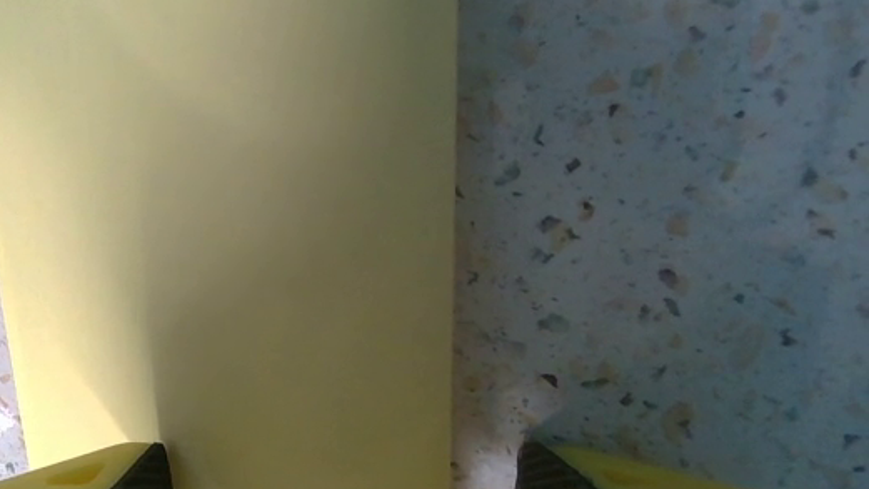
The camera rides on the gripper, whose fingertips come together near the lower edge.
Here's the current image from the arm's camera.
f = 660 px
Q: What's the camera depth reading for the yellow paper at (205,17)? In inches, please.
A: 3
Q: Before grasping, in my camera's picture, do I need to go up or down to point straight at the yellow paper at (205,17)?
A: up
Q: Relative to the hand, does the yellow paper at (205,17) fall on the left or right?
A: left
